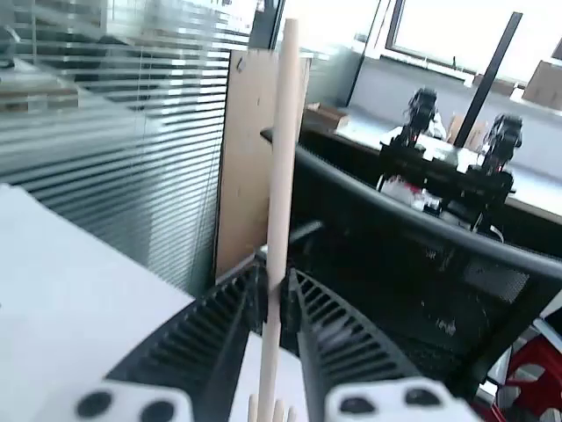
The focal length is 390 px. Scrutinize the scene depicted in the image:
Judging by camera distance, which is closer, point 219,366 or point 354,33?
point 219,366

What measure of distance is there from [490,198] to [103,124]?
0.98 meters

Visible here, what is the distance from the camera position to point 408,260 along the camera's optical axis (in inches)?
22.95

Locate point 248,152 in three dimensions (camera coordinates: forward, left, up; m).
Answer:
(1.247, 0.130, 0.185)

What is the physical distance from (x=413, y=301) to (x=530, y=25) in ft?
4.95

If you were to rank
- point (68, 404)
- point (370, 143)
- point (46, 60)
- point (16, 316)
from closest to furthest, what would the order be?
point (68, 404) → point (16, 316) → point (46, 60) → point (370, 143)

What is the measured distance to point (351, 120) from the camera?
1.82 meters

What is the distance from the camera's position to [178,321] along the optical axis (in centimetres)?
10.1

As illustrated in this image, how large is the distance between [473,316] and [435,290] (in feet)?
0.21

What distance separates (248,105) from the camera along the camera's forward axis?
117.4 centimetres

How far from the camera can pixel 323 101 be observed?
5.923 ft

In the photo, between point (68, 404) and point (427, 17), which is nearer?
point (68, 404)

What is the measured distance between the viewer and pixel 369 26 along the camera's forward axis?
1956 mm

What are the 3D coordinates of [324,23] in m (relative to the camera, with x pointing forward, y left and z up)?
(1.542, -0.133, 0.729)

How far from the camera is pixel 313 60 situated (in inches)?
61.76

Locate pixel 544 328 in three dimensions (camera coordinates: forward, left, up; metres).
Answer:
(1.195, -0.768, -0.352)

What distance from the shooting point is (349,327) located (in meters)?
0.10

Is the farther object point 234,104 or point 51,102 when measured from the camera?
point 234,104

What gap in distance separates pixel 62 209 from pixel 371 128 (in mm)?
1285

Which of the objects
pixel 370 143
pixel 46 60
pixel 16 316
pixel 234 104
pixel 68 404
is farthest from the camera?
pixel 370 143

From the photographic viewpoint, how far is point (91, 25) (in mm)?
773

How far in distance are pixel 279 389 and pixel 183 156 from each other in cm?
81.2

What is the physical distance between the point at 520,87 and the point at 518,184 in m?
0.46
